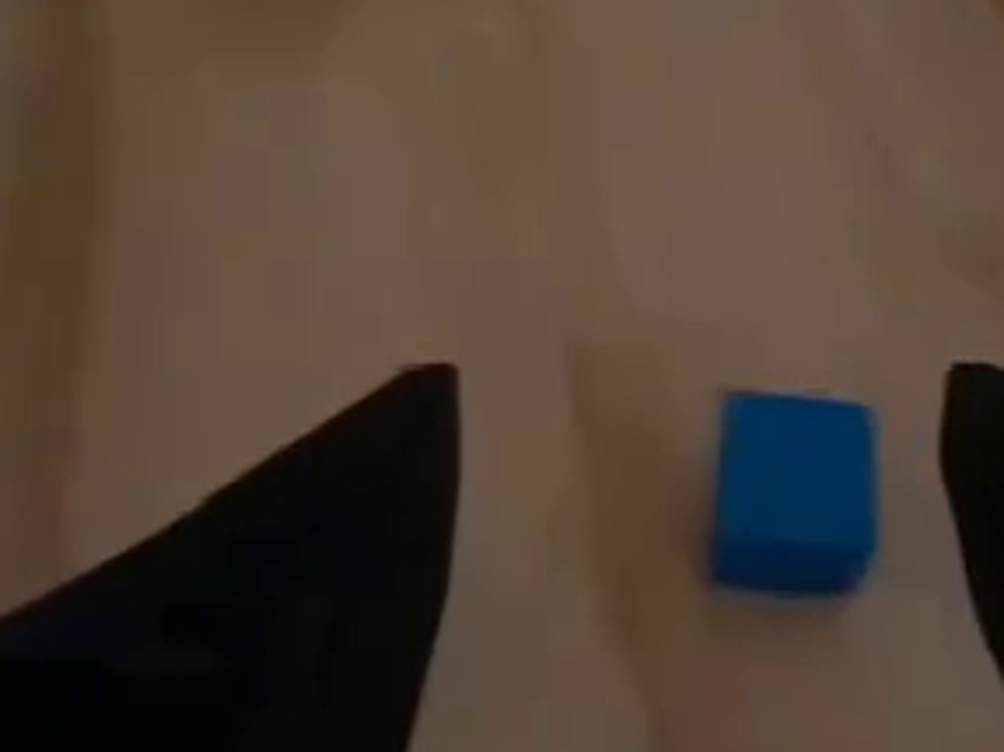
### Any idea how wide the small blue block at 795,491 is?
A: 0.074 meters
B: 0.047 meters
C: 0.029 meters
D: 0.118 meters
C: 0.029 meters

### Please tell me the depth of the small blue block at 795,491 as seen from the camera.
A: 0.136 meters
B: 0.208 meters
B: 0.208 meters

